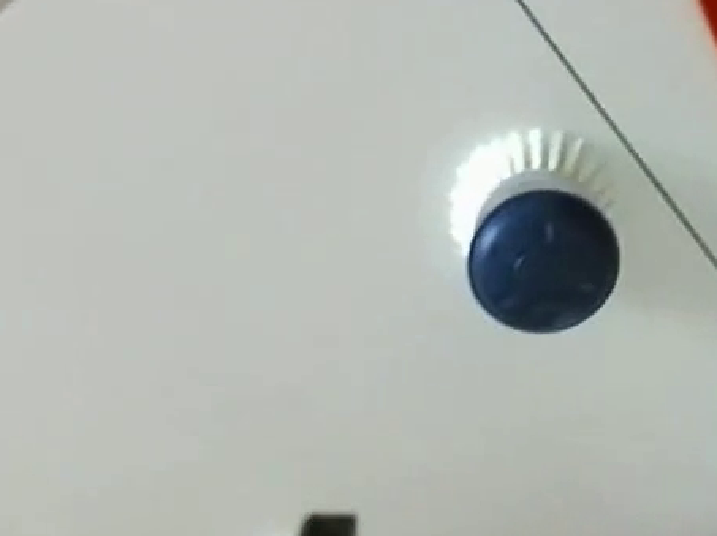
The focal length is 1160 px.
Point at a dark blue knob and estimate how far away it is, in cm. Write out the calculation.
Position in the image: (548, 247)
Opposite edges: (467, 261), (619, 261)
Span in pixels = 619 - 467 = 152 px
True span ≈ 5.8 cm
Depth = focal length * true span / span in pixels = 1160 * 5.8 / 152 = 44.3 cm
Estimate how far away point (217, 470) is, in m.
0.567
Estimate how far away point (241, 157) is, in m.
0.495
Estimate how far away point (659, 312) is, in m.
0.529
